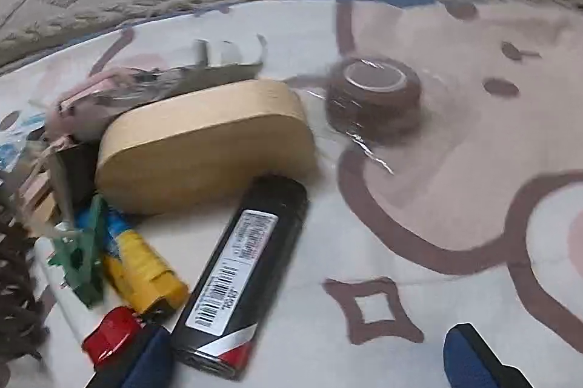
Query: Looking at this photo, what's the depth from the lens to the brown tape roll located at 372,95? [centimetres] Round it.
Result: 16
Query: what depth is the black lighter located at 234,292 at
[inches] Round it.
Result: 5
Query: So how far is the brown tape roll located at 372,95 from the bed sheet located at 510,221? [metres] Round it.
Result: 0.08
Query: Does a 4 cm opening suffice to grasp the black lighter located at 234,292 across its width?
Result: Yes.
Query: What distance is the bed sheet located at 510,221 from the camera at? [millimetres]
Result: 135
